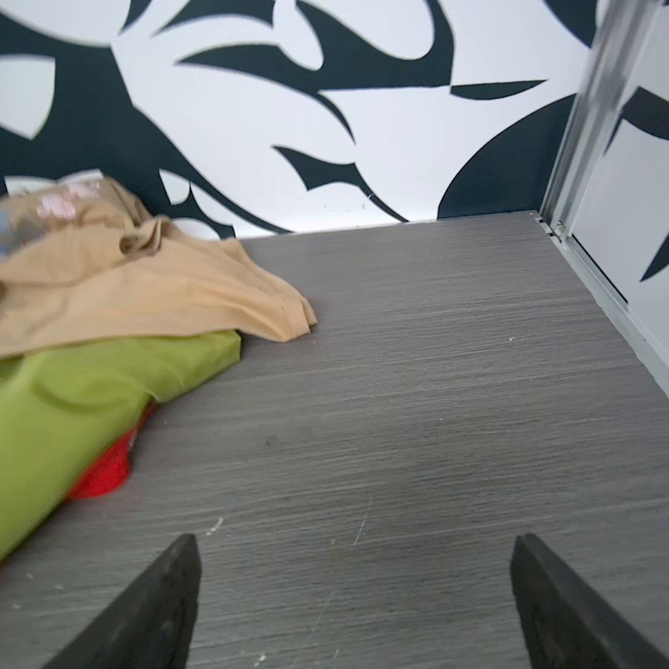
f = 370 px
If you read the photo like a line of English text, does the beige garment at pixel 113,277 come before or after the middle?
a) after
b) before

b)

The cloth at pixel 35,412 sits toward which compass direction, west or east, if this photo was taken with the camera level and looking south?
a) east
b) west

a)

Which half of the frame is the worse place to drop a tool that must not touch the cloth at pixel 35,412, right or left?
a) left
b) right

a)

